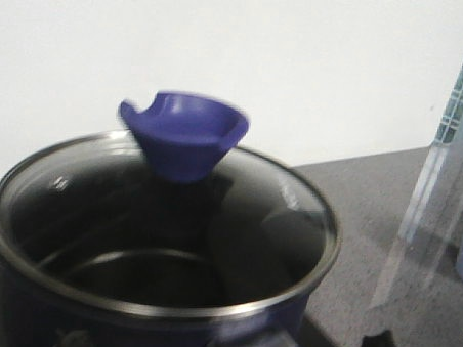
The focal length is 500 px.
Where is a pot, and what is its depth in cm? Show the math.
Location: (134, 230)
Endpoints: (7, 326), (316, 284)
Apparent size = sqrt((316 - 7)**2 + (326 - 284)**2) = 312 px
True size ~ 14.4 cm
Distance from the camera = focal length * true size / apparent size = 500 * 14.4 / 312 = 23.1 cm
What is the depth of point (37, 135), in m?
0.474
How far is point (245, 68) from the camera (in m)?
0.554
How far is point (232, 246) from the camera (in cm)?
22.5
